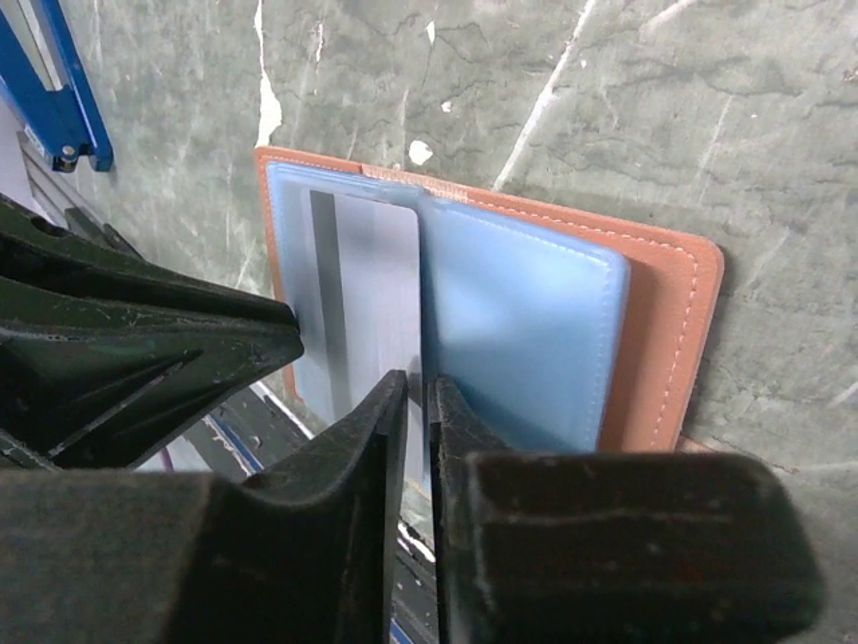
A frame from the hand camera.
**remaining fingertip advance to the grey card at (358, 247) in cm? Leave out the unit.**
3.0

**Please find the distance between the card holder at (523, 298) and the gripper's fingertips. (in cm) Leave out the unit.**
4.6

**Which way is the grey card at (358, 247) from the fingertips, left or right, and how far in cm? Leave out the unit. Count right as positive.**
-2.0

